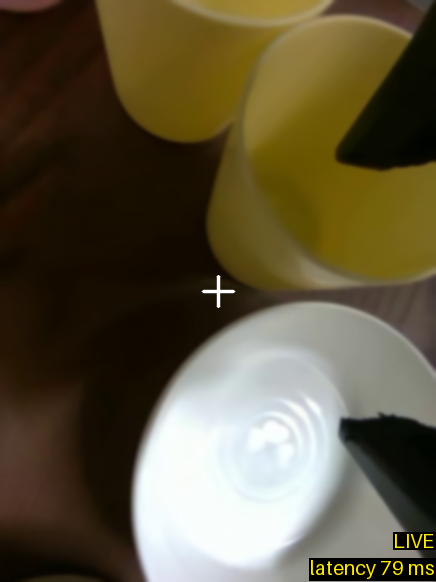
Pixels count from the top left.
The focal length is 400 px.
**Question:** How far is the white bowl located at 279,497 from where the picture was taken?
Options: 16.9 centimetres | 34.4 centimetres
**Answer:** 16.9 centimetres

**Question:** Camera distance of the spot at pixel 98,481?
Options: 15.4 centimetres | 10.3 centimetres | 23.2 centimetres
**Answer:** 15.4 centimetres

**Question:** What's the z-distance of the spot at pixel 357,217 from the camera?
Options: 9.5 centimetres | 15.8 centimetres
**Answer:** 15.8 centimetres

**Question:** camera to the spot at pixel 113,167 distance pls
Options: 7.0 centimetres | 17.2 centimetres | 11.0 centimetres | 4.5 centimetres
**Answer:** 17.2 centimetres

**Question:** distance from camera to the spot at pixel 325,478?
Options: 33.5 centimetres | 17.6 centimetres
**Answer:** 17.6 centimetres

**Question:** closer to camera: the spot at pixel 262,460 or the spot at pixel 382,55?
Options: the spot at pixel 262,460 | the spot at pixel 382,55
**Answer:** the spot at pixel 382,55

